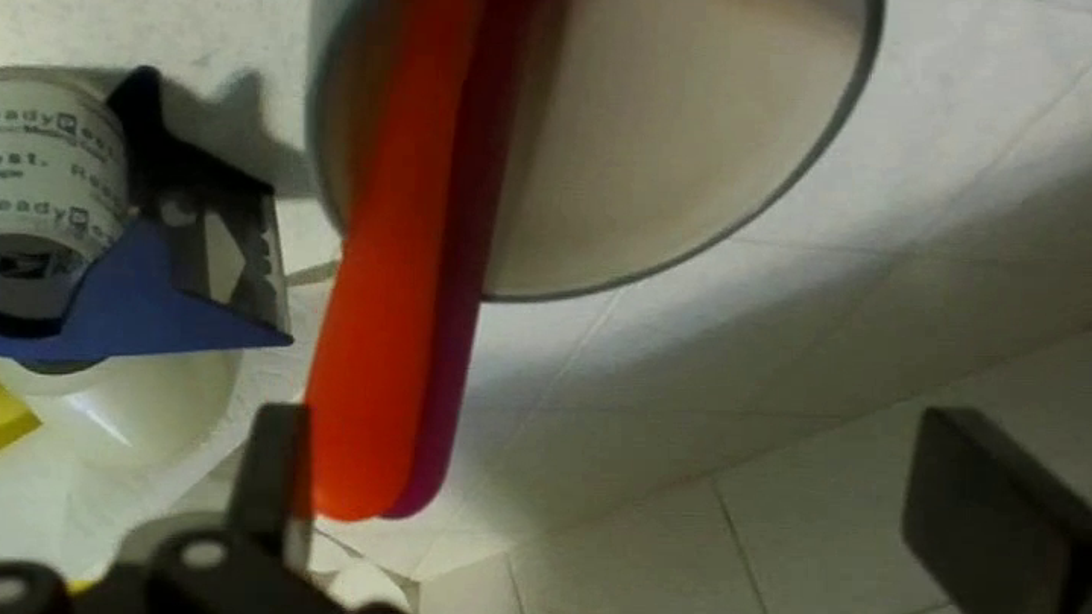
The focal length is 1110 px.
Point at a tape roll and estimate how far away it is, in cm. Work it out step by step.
Location: (22, 183)
Opposite edges: (3, 353), (40, 68)
Span in the image = sqrt((40 - 3)**2 + (353 - 68)**2) = 287 px
Physical span ~ 7.1 cm
Depth = focal length * physical span / span in the image = 1110 * 7.1 / 287 = 27.5 cm
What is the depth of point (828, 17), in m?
0.189
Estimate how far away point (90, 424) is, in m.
0.314
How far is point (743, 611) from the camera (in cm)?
50.1
